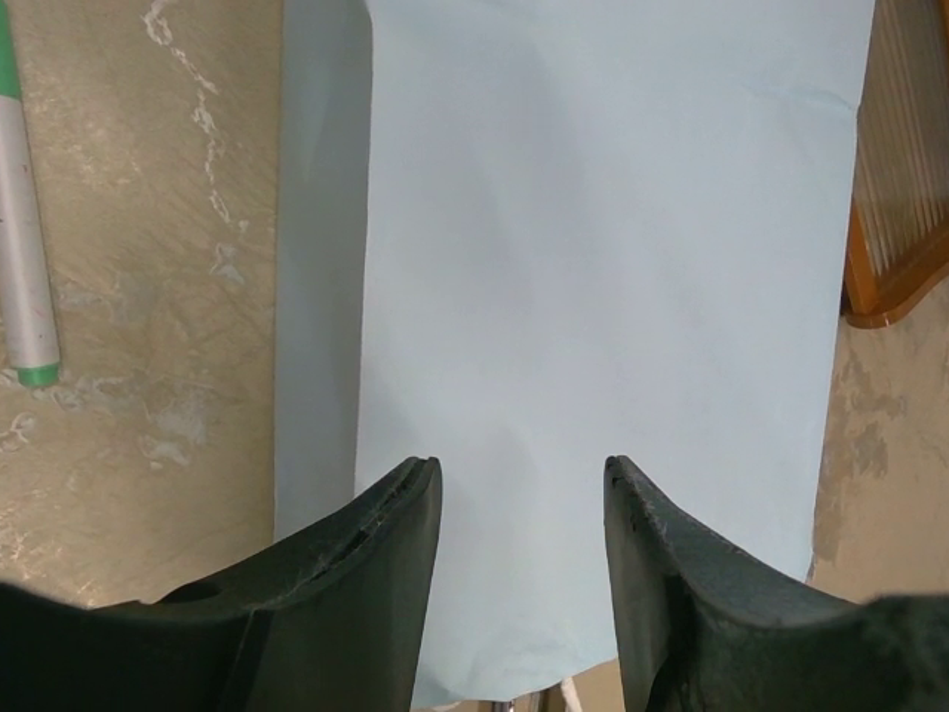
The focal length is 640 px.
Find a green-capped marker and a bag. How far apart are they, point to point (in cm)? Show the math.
Green-capped marker: at (8, 193), depth ≈ 20.2 cm
Bag: at (598, 223), depth ≈ 20.9 cm
Gap in the image plane ≈ 18.9 cm
Depth gap = 20.9 - 20.2 = 0.7 cm
Total distance = √(gap in the image plane² + depth gap²) = √(18.9² + 0.7²) = 18.9 cm
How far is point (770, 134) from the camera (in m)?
0.24
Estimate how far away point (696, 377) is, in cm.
24.0
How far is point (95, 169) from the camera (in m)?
0.22
